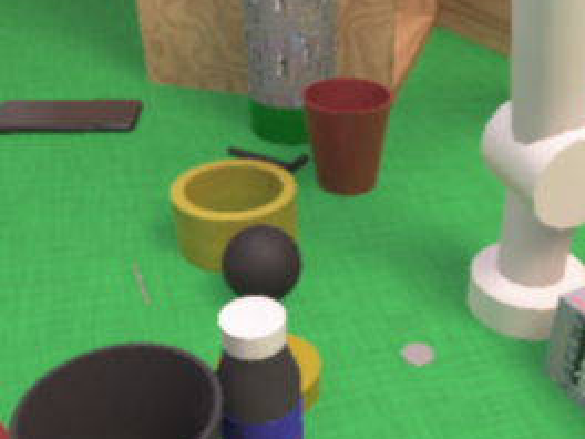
farther item, pixel (455, 16) vs pixel (366, 358): pixel (455, 16)
depth gap pixel (424, 54) vs pixel (464, 267): 40 centimetres
pixel (65, 134) ↔ pixel (495, 295) distance: 49 centimetres
pixel (65, 134) compared to pixel (495, 295), nearer: pixel (495, 295)
dist pixel (366, 358) to pixel (209, 32): 48 centimetres
3D dist pixel (424, 54) to pixel (464, 267): 48 centimetres
depth of pixel (209, 32): 87 centimetres
